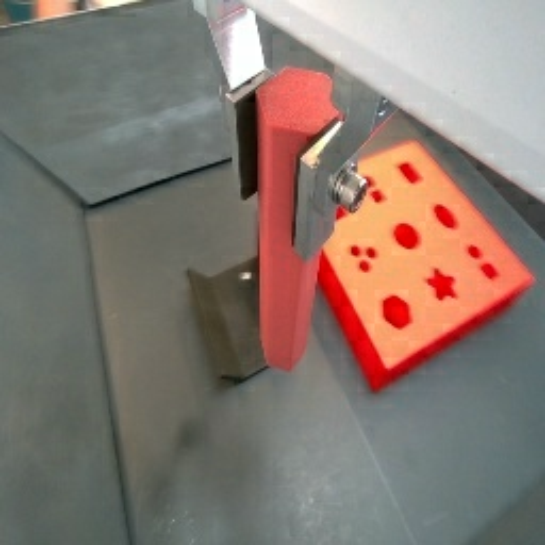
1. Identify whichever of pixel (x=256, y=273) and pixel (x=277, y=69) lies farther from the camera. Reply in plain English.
Pixel (x=277, y=69) is the more distant one.
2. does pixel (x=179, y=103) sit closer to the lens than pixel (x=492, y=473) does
No.
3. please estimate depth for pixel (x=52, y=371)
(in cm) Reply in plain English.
Estimated at 33.7 cm.
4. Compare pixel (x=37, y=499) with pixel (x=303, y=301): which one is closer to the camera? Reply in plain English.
I'd say pixel (x=303, y=301).
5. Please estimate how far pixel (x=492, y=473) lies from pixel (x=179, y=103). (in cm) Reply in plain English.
About 56.6 cm.
